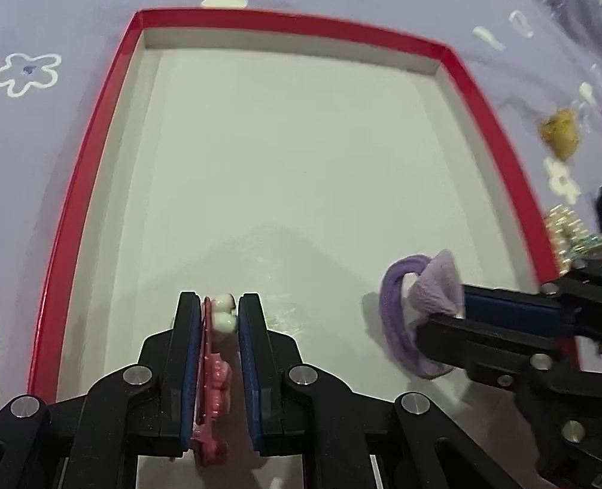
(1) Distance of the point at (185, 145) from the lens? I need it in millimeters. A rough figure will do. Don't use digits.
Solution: One hundred sixty-two millimetres.
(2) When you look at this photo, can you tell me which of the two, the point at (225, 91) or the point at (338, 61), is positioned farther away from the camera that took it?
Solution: The point at (338, 61).
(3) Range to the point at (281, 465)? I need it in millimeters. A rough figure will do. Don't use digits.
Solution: One hundred thirteen millimetres.
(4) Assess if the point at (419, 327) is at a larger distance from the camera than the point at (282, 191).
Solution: Nope.
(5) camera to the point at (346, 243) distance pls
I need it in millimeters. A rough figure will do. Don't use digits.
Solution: One hundred fifty-nine millimetres.
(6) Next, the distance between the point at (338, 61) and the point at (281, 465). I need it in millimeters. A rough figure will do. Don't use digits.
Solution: Two hundred nineteen millimetres.
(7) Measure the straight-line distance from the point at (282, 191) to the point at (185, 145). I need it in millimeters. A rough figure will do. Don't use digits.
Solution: Fifty millimetres.
